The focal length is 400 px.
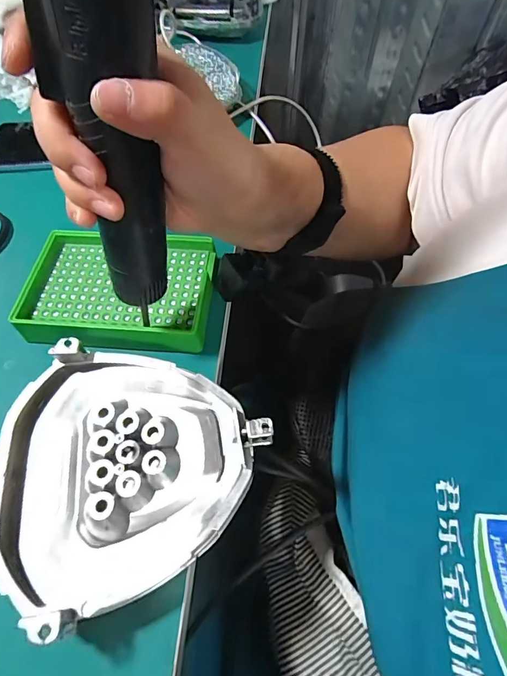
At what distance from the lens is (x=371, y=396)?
28.6 centimetres

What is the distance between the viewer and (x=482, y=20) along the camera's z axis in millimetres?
695

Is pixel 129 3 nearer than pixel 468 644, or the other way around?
pixel 129 3

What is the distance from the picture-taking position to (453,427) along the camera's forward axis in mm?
225

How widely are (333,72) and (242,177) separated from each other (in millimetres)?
817

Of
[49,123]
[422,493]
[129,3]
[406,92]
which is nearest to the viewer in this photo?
[129,3]

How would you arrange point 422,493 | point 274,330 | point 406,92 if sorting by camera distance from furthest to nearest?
1. point 406,92
2. point 274,330
3. point 422,493

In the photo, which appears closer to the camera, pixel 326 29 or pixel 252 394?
pixel 252 394

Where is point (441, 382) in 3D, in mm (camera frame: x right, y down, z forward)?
(107, 23, 233)

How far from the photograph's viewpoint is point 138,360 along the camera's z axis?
0.867 ft

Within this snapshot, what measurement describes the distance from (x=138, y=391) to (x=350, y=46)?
2.886 feet

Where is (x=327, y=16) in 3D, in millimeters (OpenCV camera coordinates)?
(146, -634, 712)

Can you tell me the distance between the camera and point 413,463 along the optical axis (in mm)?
248

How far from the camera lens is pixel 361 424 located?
0.967 feet

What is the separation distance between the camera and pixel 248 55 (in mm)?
547

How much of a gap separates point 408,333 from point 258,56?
1.716 feet

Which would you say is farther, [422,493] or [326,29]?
[326,29]

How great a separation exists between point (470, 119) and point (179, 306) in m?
0.24

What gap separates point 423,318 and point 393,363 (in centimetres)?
3.8

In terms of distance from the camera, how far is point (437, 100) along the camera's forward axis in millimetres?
664

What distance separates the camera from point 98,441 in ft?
0.75

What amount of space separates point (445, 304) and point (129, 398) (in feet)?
0.66

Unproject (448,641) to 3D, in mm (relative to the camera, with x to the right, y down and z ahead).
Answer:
(92, 141, 209)
